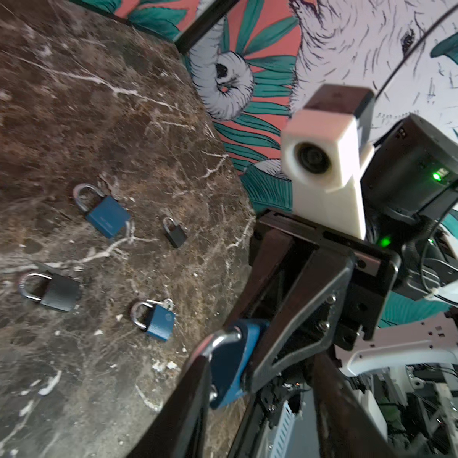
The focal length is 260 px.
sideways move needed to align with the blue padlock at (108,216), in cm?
19.2 cm to the left

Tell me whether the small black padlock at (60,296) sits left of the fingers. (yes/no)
yes

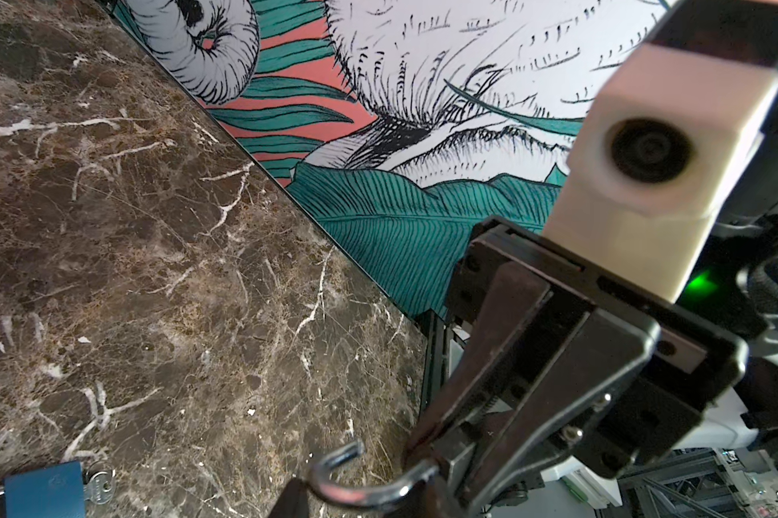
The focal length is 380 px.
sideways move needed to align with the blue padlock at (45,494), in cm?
19.6 cm to the left

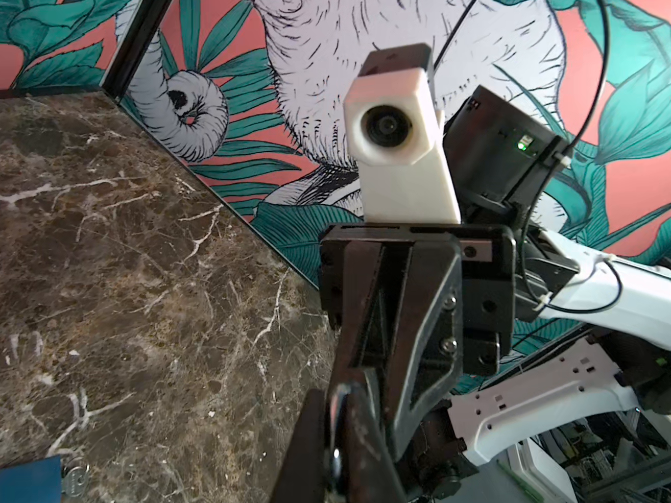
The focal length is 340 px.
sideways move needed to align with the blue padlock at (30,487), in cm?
22.6 cm to the left

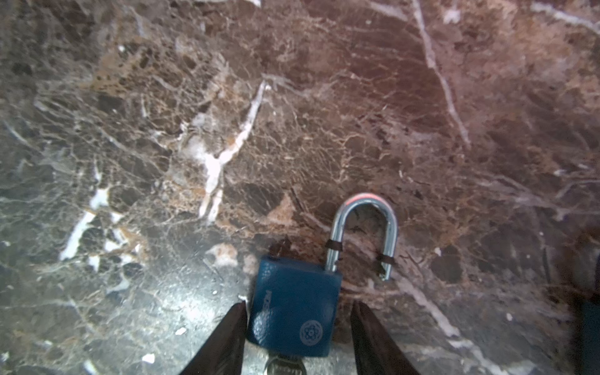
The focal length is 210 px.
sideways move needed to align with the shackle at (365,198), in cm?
3.4 cm to the right

